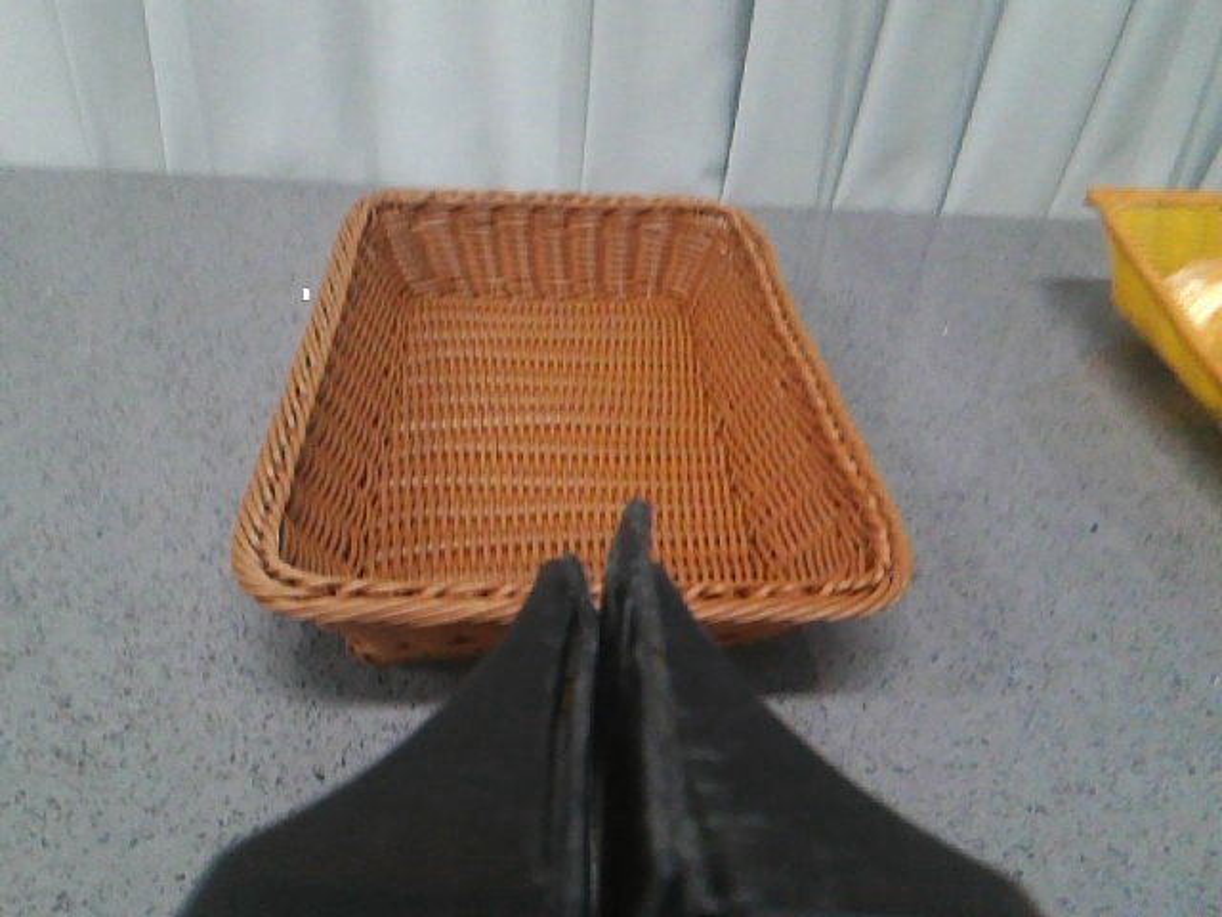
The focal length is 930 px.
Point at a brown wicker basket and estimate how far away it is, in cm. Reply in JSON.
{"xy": [520, 363], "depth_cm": 52.5}
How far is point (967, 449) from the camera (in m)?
0.514
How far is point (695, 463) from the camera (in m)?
0.462
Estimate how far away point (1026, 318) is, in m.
0.643
